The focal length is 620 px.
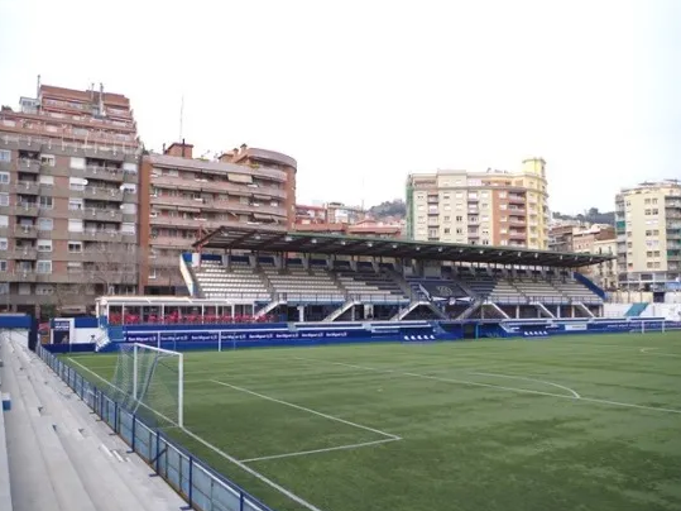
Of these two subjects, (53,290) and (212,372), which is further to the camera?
(53,290)

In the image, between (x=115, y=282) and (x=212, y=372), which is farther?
(x=115, y=282)

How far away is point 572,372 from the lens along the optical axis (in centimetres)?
2945

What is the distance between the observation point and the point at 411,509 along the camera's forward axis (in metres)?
10.1

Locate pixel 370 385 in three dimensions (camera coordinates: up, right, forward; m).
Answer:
(-5.34, 1.25, 25.45)

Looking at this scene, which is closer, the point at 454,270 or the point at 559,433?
the point at 559,433

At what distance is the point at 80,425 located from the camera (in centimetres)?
1621

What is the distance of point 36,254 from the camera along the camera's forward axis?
6956 centimetres

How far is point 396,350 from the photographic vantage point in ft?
143

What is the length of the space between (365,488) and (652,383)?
1893 cm

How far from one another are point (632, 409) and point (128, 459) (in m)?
15.0

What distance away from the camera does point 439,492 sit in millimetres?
10917

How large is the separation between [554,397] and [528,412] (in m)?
3.44

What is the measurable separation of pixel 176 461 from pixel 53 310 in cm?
6280

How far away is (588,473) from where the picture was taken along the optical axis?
39.6ft

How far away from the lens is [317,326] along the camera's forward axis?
5212 centimetres

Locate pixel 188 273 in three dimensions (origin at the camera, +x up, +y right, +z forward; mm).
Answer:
(-1787, -14750, 59847)

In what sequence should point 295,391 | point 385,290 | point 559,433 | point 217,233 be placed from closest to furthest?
1. point 559,433
2. point 295,391
3. point 217,233
4. point 385,290

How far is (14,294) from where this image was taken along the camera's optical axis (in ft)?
225

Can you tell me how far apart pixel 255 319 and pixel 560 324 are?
3180 cm

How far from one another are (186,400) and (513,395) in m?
11.7

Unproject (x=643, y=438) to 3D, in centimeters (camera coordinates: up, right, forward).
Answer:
(-449, 746, 1526)

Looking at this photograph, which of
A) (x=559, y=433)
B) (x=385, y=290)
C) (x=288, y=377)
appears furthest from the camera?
(x=385, y=290)
